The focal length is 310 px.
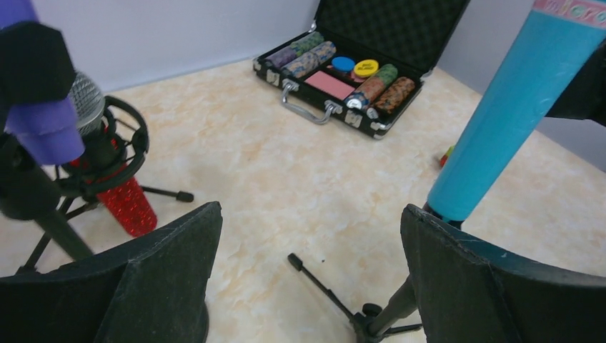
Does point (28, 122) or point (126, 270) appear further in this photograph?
point (28, 122)

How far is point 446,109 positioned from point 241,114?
424mm

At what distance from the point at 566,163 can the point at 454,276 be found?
659mm

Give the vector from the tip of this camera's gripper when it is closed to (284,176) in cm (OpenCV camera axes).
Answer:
(-3.7, -1.2, 32.5)

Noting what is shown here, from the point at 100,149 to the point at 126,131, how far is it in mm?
283

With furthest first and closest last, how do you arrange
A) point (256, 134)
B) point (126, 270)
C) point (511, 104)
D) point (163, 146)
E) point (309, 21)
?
1. point (309, 21)
2. point (256, 134)
3. point (163, 146)
4. point (511, 104)
5. point (126, 270)

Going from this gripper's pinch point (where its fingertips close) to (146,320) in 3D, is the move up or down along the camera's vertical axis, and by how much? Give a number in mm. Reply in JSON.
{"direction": "down", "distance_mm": 21}

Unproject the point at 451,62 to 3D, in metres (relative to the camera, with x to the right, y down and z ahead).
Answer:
(0.374, -0.284, 0.800)

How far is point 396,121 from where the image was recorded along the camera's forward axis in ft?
1.965

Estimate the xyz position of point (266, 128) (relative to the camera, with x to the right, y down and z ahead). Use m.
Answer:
(-0.072, -0.074, 0.540)

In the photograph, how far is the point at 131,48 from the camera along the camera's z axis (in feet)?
1.833

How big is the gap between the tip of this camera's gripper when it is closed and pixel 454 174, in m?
0.114

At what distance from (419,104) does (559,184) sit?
0.940 feet

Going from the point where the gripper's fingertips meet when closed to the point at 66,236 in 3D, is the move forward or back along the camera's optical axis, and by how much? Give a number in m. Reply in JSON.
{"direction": "forward", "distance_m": 0.020}

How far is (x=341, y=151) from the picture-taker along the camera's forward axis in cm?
52.6

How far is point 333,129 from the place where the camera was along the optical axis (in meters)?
0.560

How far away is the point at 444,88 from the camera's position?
703 millimetres

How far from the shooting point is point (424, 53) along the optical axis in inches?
25.54

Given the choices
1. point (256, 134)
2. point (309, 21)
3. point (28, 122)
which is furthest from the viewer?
point (309, 21)

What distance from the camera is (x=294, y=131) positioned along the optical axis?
0.544 m

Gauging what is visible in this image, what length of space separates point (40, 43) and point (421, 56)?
2.155 feet

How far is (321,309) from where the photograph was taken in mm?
351

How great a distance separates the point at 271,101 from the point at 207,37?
199mm

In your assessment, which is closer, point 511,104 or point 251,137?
point 511,104

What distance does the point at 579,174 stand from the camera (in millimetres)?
562

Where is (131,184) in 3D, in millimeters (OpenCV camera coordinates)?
(-182, 13, 316)
